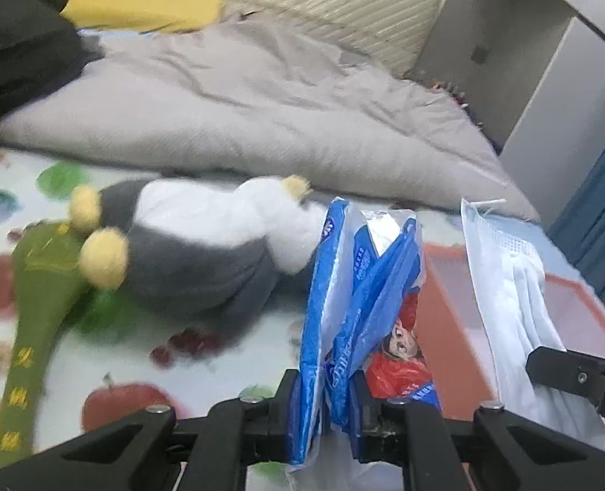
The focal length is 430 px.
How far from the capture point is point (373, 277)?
0.17 metres

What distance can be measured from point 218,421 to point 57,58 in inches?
31.02

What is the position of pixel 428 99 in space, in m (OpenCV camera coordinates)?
(0.421, -0.507, 1.357)

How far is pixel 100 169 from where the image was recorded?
1.923 ft

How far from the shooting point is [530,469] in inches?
2.38

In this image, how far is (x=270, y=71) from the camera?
1005 millimetres

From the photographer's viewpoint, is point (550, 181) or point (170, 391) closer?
point (170, 391)

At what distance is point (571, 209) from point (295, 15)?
74.44 inches

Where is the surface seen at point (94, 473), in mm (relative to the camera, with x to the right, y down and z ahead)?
(-38, 39, 61)

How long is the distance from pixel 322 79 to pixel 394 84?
0.33 meters

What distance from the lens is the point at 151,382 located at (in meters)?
0.35

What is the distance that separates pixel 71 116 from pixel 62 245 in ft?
1.02

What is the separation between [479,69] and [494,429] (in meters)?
2.40

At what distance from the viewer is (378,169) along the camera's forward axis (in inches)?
29.28

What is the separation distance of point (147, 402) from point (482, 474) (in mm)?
321

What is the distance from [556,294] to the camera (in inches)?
21.37

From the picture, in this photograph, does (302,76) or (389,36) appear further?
(389,36)

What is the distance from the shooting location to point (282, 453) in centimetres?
9.3

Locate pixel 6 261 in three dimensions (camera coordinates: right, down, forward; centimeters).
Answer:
(-32.9, 1.0, 39.3)

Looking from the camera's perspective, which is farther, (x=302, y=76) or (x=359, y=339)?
(x=302, y=76)

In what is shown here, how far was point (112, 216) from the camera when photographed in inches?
15.52

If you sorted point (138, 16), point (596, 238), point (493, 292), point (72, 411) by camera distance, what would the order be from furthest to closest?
point (596, 238) > point (138, 16) > point (72, 411) > point (493, 292)

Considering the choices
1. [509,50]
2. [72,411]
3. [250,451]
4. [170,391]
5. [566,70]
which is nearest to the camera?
[250,451]
